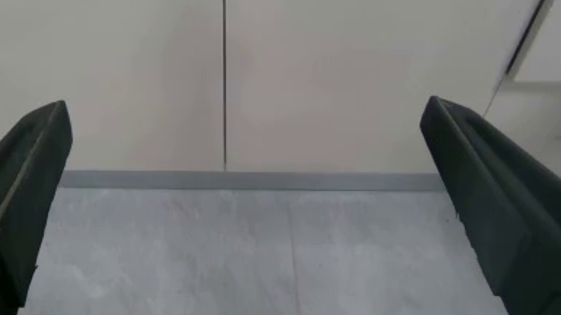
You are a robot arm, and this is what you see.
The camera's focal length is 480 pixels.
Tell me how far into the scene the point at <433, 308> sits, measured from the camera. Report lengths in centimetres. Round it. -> Roughly 89 cm
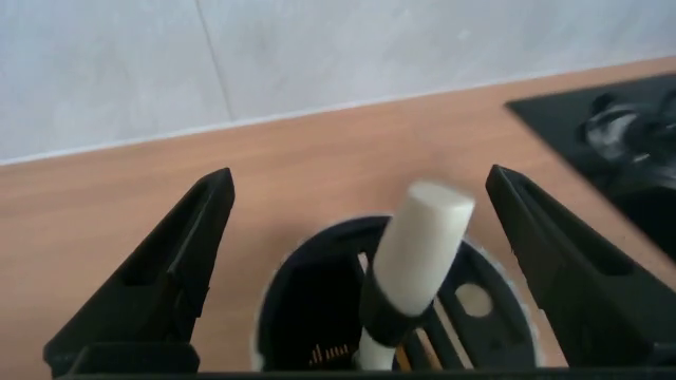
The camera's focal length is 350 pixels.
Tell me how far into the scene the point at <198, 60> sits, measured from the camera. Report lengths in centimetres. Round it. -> Roughly 52 cm
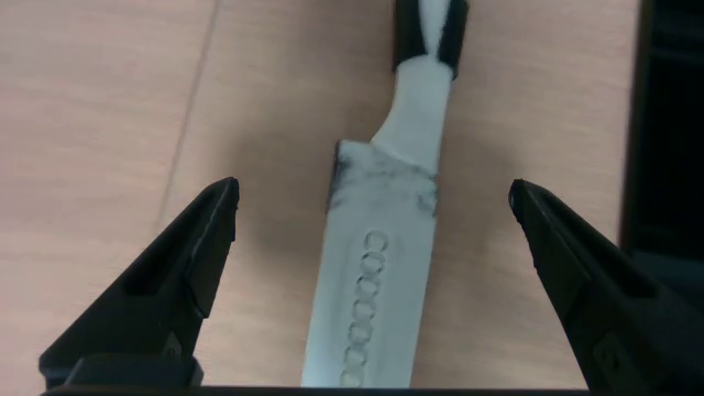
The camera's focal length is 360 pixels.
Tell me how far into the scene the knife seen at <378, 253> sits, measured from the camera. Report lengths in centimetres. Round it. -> Roughly 13 cm
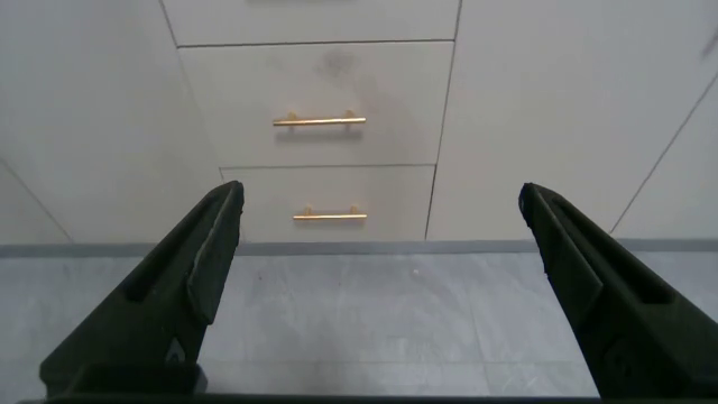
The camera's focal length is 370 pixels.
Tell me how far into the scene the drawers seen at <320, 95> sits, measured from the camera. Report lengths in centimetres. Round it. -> Roughly 64 cm
